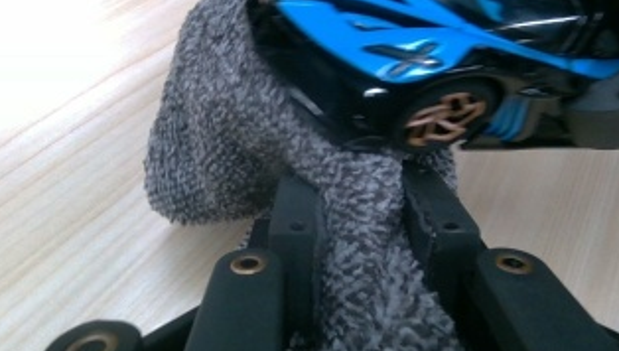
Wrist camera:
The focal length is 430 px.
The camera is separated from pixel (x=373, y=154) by 7.9 cm.
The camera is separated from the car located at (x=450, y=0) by 8.8 cm.
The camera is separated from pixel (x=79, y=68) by 20.5 cm.
